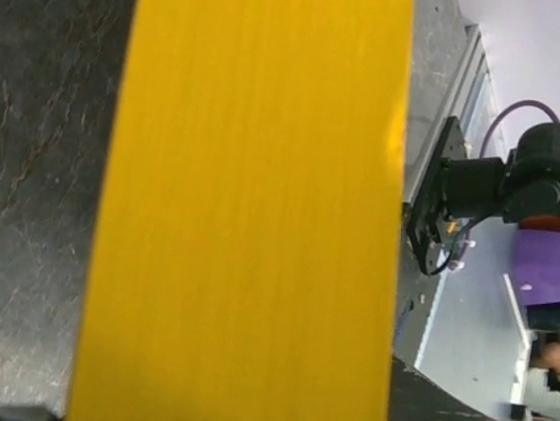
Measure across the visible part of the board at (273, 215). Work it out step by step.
Real size ~ 3.1 cm
Edges: (101, 198), (398, 228)
Size in pixels = sqrt((398 - 101)**2 + (228 - 198)**2) = 299 px
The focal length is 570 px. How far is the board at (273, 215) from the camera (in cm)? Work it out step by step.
Distance = focal length * real size / size in pixels = 570 * 3.1 / 299 = 5.9 cm
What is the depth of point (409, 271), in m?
0.54
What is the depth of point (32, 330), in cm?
21.7
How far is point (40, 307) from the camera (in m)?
0.22
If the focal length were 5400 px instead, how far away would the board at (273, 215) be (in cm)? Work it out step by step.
Distance = focal length * real size / size in pixels = 5400 * 3.1 / 299 = 56.0 cm
